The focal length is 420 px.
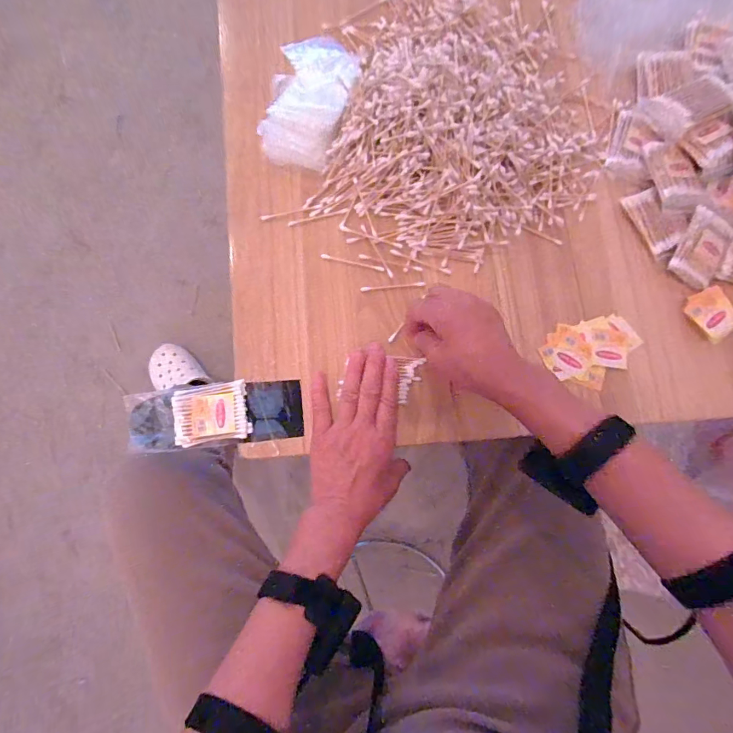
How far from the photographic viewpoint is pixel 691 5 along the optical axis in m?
0.57

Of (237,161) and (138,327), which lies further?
(138,327)

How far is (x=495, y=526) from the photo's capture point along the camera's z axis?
47.1 cm

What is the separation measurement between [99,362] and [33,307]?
0.21 m

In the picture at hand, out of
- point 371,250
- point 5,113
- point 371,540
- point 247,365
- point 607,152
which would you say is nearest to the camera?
point 247,365

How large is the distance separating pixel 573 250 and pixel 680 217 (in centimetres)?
11.2

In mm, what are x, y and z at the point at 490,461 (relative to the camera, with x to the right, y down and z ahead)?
(147, 116, 505)

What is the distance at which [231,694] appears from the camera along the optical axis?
271mm

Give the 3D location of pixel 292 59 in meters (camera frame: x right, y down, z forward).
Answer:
(-0.091, -0.365, 0.518)

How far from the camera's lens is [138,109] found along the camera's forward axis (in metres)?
1.06

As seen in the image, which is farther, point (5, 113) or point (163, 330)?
point (5, 113)

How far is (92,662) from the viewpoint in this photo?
0.77 m

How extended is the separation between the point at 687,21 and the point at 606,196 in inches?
9.93

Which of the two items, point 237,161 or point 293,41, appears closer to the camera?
point 237,161

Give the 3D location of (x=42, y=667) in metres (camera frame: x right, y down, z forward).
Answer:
(-0.648, 0.602, 0.755)

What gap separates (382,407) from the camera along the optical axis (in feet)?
1.38

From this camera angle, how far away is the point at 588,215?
514 mm

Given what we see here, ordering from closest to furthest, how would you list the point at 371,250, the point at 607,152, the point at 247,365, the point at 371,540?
the point at 247,365 → the point at 371,250 → the point at 607,152 → the point at 371,540

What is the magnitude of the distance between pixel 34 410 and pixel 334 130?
87.8cm

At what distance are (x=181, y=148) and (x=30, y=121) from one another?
0.40 metres

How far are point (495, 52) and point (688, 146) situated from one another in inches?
9.58

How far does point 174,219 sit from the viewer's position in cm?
98.8

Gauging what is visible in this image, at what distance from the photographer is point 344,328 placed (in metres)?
0.46
